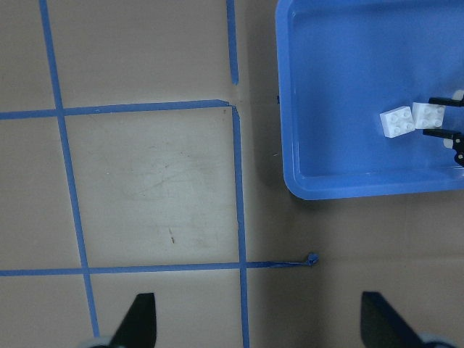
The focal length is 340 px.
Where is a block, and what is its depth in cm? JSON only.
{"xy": [396, 119], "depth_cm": 42.9}
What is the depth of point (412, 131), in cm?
45.1
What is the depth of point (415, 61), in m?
0.431
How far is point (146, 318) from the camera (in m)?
0.130
